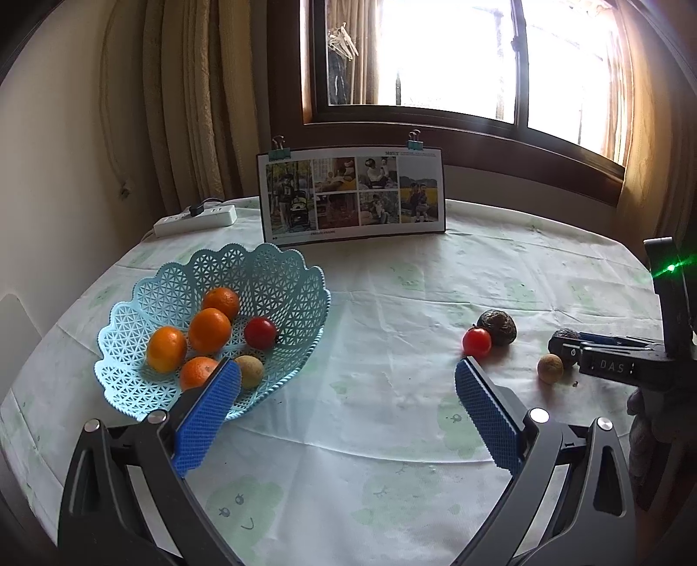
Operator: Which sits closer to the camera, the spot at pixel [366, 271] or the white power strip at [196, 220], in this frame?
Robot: The spot at pixel [366, 271] is the nearer one.
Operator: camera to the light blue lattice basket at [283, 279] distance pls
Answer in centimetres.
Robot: Close to 26.4 cm.
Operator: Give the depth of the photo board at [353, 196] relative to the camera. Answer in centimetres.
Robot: It's about 38.6 cm away.
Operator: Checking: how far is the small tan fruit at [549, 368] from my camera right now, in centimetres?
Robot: The depth is 17.3 cm.
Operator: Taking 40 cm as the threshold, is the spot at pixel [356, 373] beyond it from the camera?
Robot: No.
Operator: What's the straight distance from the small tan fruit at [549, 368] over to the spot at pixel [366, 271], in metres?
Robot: Straight line: 0.235 m.
